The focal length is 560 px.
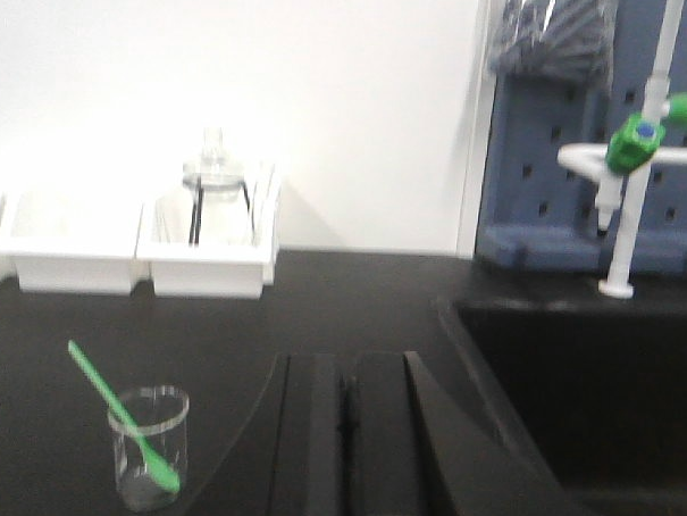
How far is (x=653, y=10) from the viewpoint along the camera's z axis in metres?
0.793

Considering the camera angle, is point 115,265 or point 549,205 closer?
point 115,265

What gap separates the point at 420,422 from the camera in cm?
9.5

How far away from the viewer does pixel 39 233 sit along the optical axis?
0.685m

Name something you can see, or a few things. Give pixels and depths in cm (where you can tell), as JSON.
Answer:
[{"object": "dark sink", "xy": [574, 389], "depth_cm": 74.9}, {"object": "blue pegboard", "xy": [551, 161]}, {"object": "white tap", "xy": [610, 193], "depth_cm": 57.4}, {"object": "green spoon", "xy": [155, 465], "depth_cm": 35.9}]

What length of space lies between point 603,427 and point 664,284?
0.224m

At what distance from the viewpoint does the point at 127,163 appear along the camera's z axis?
848 millimetres

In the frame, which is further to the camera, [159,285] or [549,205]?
[549,205]

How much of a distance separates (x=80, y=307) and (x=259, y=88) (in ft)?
1.303

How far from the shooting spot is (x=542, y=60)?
0.747 metres

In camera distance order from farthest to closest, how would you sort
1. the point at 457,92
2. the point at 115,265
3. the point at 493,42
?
the point at 457,92
the point at 493,42
the point at 115,265

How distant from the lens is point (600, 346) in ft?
2.411

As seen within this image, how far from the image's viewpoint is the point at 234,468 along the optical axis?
0.269ft

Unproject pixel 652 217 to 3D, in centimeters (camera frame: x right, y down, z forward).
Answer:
(48.4, -6.3, 88.2)

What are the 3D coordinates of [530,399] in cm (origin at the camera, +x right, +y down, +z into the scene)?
(24.8, 18.7, 74.9)

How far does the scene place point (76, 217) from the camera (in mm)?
701

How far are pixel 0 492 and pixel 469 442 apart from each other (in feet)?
1.290

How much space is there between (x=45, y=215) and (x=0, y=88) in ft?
0.821
